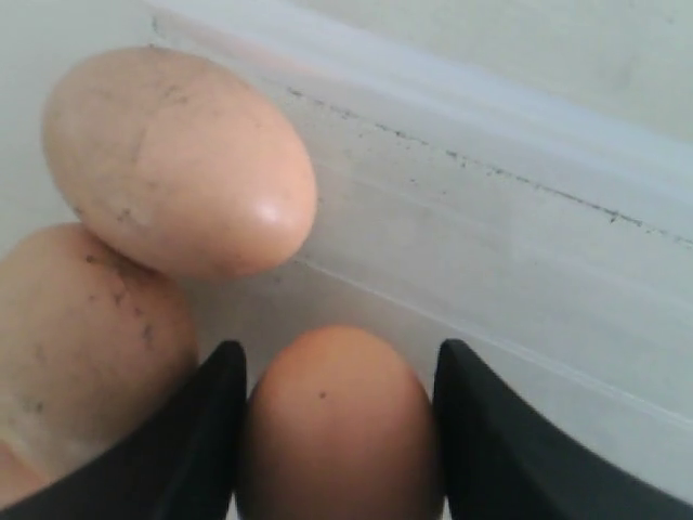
Question: How far off is the spot at pixel x=586, y=165 from whoever took this picture?
Answer: 11.6 cm from the camera.

Question: What distance is the spot at pixel x=629, y=89 from the camera at?
Answer: Estimated at 11.4 cm.

Question: Who's closer to the camera, the spot at pixel x=484, y=307 or the spot at pixel x=145, y=299?
Answer: That would be the spot at pixel x=145, y=299.

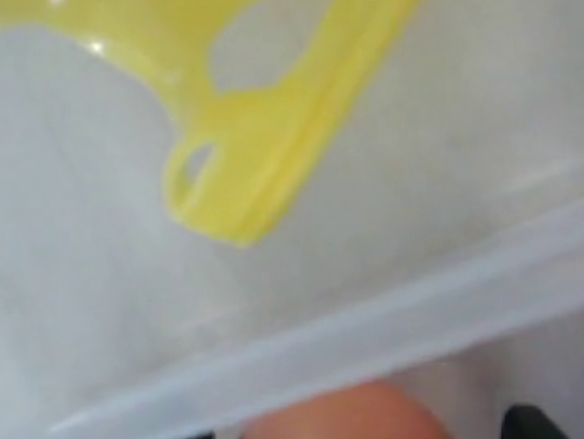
Question: How far off is the spot at pixel x=523, y=195 from whoever took this picture?
Answer: 11.4 cm from the camera.

Question: What distance is the spot at pixel x=507, y=159 from the camera at?
Answer: Estimated at 11.4 cm.

Question: Who's closer to the camera, the spot at pixel x=453, y=141 or the spot at pixel x=59, y=290?
Answer: That would be the spot at pixel x=453, y=141.

